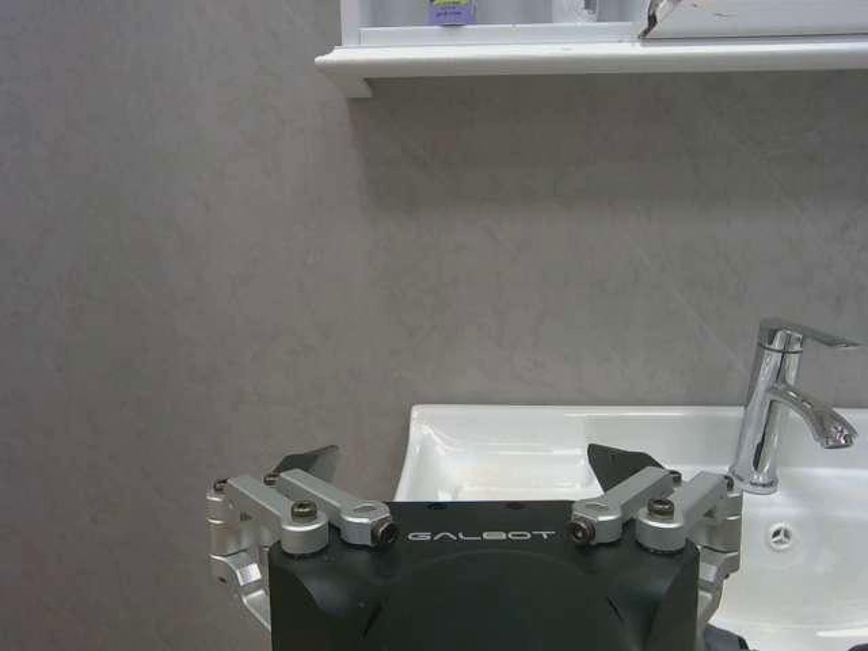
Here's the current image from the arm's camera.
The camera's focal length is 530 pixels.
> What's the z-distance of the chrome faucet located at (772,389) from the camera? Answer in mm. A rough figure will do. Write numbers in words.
five hundred fifty-one millimetres
